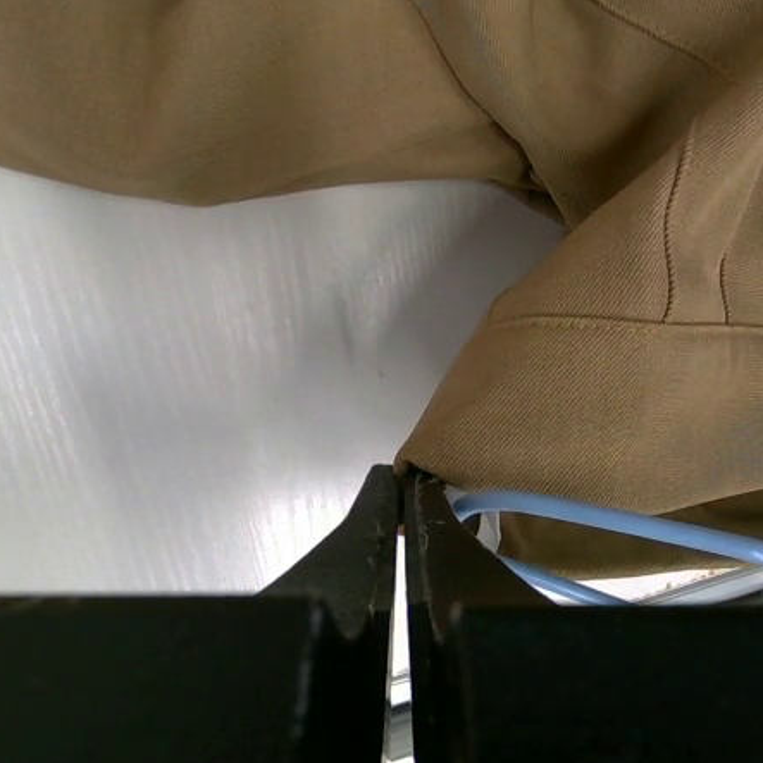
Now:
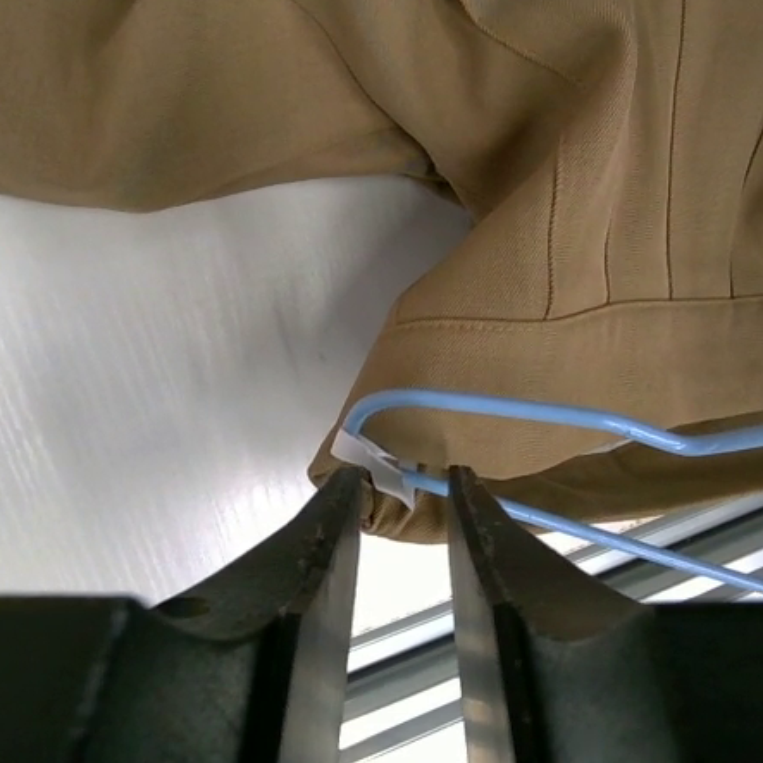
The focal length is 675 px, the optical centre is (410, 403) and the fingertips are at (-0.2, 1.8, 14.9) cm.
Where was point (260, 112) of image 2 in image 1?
[339, 102]
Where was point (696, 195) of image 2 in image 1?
out of view
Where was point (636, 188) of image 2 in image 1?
out of view
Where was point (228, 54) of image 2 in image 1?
[307, 33]
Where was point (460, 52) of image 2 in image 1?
[580, 37]
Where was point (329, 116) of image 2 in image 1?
[418, 110]
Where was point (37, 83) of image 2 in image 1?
[90, 55]
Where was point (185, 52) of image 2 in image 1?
[258, 28]
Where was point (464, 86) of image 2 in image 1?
[581, 76]
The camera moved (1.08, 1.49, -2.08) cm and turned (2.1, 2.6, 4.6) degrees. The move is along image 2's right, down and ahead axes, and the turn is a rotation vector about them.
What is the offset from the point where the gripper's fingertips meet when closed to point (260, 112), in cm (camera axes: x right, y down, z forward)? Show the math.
Same point in image 1: (339, 102)
Lens distortion: small
With the camera's turn undone = (339, 102) rotated by (-2.1, -2.6, -4.6) degrees = (286, 137)
Shift in x = 286 − 260 = 26 px
Pixels from centre = 286 − 410 = -124 px
Depth = (focal length × move right − pixels from centre × move ahead) ÷ shift = (675 × 1.08 − (-124) × (-2.08)) ÷ 26 = (729 − 257.92) ÷ 26 = 471.08 ÷ 26 = 18.1 cm
Right of the camera = (x − centre x) × depth ÷ focal length = (260 − 410) × 18.1 ÷ 675 = -4.0 cm
Down from the camera = (y − centre y) × depth ÷ focal length = (112 − 403) × 18.1 ÷ 675 = -7.8 cm
Offset = (right, down, depth) − fingertips = (-4.0, -7.8, 18.1) − (-0.2, 1.8, 14.9) = (-3.8, -9.6, 3.2) cm
Would closing now pinch that exact spot? no
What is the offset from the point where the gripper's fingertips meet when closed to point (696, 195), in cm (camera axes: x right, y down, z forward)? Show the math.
Same point in image 1: out of view, so can't triangulate
Estimated depth ≈ 20.4 cm
Right of the camera = (x − centre x) × depth ÷ focal length = (696 − 410) × 20.4 ÷ 675 = 8.6 cm
Down from the camera = (y − centre y) × depth ÷ focal length = (195 − 403) × 20.4 ÷ 675 = -6.3 cm
Offset = (right, down, depth) − fingertips = (8.6, -6.3, 20.4) − (-0.2, 1.8, 14.9) = (8.8, -8.1, 5.5) cm
Would closing now pinch that exact spot? no
